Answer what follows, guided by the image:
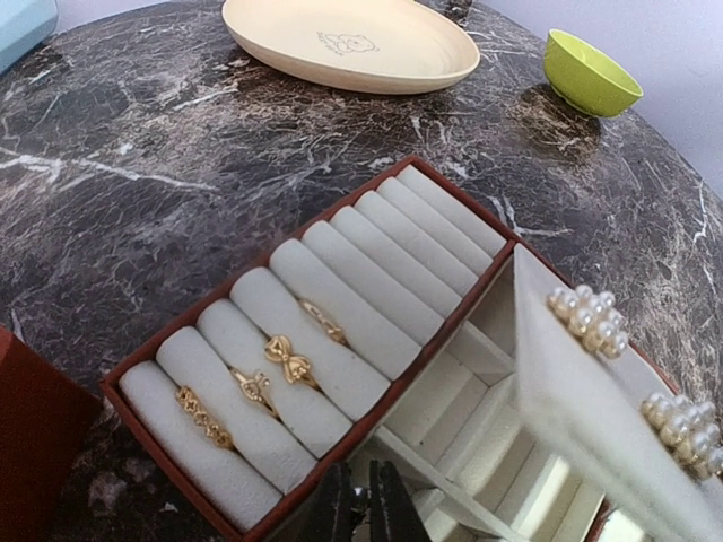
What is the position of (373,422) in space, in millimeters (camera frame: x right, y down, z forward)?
(6, 42, 102)

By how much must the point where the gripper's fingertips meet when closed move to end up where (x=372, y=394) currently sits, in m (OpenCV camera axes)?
(0.003, -0.019, 0.014)

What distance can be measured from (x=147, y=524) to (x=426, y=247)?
13.7 cm

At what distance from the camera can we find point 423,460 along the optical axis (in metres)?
0.10

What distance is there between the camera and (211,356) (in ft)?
0.36

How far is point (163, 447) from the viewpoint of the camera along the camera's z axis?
0.308ft

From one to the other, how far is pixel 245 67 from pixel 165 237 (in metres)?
0.15

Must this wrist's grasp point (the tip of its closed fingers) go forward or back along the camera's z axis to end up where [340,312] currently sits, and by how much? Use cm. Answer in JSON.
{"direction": "forward", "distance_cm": 2.7}

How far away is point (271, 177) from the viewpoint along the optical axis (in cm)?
17.8

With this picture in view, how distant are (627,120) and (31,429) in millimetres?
540

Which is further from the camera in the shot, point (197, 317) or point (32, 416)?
point (197, 317)

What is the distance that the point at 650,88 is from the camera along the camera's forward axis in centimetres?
40.1

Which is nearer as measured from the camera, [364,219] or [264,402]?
[264,402]

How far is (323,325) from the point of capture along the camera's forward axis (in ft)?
0.38

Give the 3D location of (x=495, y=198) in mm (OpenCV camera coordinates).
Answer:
(80, -42, 204)

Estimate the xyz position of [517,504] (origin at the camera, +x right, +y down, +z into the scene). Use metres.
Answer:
(0.051, 0.071, 0.097)

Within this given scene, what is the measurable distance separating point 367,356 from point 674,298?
9.12 inches

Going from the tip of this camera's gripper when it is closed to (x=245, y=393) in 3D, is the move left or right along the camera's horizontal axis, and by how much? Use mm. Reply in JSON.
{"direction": "left", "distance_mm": 33}

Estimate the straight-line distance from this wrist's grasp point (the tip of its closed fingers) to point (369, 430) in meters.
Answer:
0.01

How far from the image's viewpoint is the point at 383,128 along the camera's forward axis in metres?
0.22

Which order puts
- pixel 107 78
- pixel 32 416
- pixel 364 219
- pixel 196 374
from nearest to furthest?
pixel 32 416 → pixel 196 374 → pixel 364 219 → pixel 107 78

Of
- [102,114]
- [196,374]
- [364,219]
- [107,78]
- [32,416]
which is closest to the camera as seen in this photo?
[32,416]

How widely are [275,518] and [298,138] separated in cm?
17.7

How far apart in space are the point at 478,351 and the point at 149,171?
16.5cm

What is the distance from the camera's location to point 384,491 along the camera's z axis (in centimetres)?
7.5

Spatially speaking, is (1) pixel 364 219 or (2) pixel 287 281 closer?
(2) pixel 287 281

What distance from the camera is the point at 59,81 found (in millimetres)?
196
